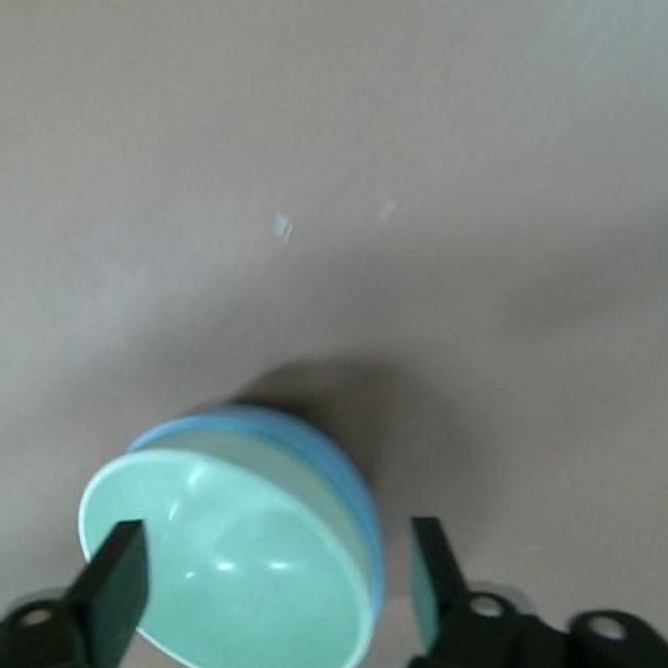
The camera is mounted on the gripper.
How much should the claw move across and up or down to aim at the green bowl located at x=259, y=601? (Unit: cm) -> 1.5 centimeters to the left and 8.2 centimeters down
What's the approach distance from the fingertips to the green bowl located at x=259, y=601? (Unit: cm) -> 10.7 centimeters
